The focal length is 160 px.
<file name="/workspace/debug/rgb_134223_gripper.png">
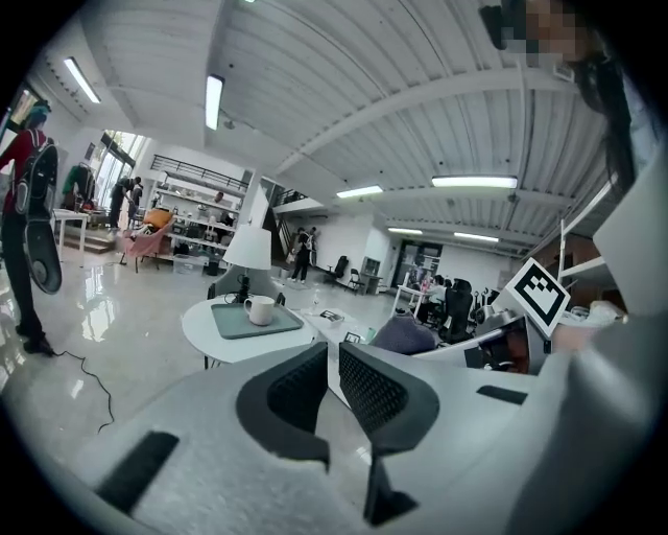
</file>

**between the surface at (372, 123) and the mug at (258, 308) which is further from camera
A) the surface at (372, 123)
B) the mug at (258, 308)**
A)

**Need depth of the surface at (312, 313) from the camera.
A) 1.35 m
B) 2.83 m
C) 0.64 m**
A)

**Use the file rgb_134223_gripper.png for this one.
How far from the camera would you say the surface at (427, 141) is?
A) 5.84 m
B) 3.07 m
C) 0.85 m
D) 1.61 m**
D)

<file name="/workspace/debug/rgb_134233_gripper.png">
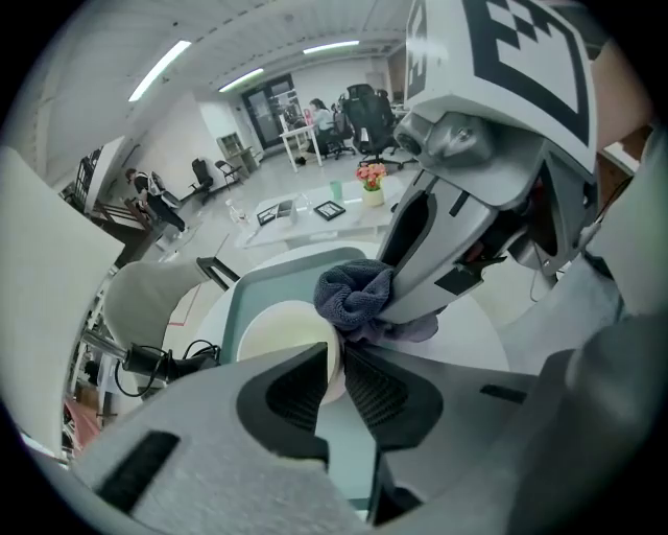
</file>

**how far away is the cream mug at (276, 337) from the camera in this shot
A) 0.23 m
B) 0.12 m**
B)

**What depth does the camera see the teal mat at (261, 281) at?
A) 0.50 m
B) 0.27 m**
B)

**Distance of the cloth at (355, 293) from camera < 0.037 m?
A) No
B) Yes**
A)

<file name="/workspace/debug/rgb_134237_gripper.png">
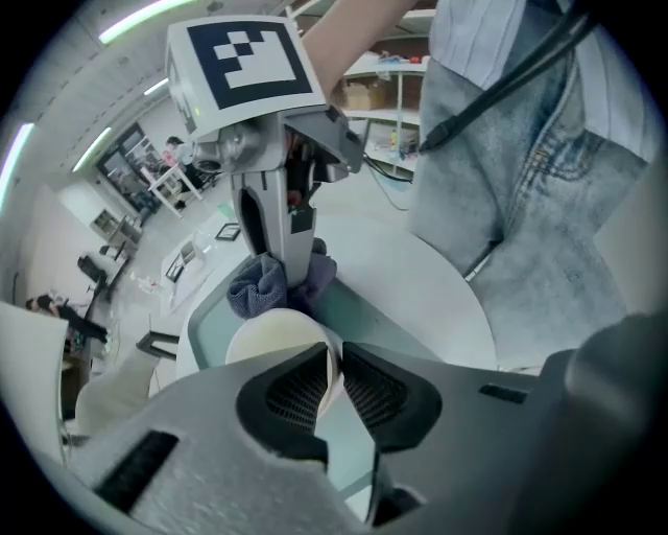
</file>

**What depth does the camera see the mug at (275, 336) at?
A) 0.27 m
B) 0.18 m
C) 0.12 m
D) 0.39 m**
C)

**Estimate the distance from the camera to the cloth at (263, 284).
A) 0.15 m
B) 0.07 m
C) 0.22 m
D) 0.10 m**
D)

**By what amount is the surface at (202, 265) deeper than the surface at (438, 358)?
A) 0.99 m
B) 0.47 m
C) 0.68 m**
B)

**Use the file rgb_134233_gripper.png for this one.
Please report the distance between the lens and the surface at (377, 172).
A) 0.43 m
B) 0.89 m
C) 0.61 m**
C)

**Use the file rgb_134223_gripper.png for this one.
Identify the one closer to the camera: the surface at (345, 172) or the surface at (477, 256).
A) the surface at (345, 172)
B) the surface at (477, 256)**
A)

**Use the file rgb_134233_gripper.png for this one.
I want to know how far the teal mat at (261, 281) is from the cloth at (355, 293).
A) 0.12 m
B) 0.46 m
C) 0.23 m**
C)

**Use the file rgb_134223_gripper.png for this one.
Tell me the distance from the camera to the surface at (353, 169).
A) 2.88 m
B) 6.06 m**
A)

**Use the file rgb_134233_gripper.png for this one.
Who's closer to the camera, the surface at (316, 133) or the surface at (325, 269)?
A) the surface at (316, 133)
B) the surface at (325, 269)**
B)

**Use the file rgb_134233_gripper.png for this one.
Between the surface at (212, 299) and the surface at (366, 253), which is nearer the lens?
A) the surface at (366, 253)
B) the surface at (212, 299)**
A)

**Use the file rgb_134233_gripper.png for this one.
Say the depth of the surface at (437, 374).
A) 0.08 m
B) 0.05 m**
B)

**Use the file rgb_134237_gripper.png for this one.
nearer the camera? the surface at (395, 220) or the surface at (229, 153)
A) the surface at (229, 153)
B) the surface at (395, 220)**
A)

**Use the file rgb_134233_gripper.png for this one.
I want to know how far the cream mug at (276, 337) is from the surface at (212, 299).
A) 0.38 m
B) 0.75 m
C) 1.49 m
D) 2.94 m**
C)

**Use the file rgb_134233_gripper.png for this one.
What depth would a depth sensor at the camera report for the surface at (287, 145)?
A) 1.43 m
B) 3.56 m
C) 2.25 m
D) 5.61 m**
C)

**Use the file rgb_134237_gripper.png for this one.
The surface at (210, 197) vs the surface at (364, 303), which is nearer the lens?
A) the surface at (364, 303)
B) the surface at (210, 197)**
A)

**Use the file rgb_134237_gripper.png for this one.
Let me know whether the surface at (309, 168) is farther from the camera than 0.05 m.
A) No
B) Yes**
B)

